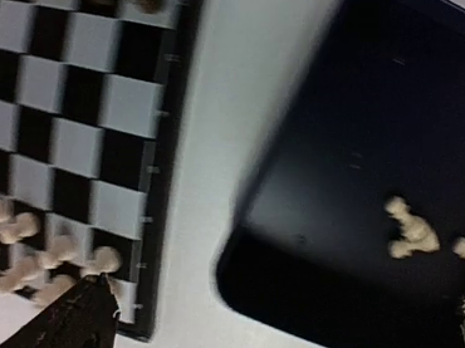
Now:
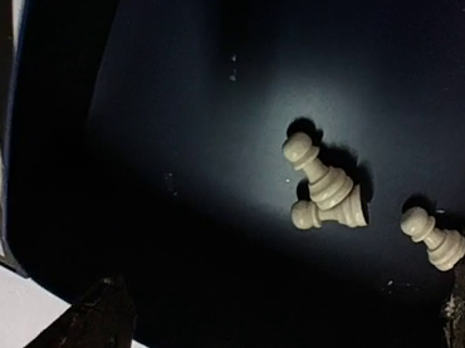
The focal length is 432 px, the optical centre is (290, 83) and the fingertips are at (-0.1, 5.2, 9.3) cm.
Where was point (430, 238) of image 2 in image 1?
out of view
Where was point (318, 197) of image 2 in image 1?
[409, 235]
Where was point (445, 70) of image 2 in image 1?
out of view
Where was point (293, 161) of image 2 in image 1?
[392, 213]
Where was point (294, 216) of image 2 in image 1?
[392, 250]
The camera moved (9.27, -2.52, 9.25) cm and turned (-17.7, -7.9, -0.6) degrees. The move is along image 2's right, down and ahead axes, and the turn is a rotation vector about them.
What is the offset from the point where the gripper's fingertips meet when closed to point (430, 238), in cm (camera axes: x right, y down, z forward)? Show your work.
In image 1: out of view, so can't triangulate
Estimated depth ≈ 15.0 cm
Right of the camera ≈ 5.3 cm
Down from the camera ≈ 5.8 cm
Offset = (right, down, depth) − fingertips = (5.3, 5.8, 15.0) − (-0.1, 5.2, 9.3) = (5.4, 0.6, 5.7) cm
Between the fingers? no
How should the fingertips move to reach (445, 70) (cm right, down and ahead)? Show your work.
In image 1: out of view, so can't triangulate
Estimated depth ≈ 13.8 cm
Right of the camera ≈ 5.2 cm
Down from the camera ≈ -0.4 cm
Offset = (right, down, depth) − fingertips = (5.2, -0.4, 13.8) − (-0.1, 5.2, 9.3) = (5.3, -5.6, 4.5) cm
Between the fingers? no
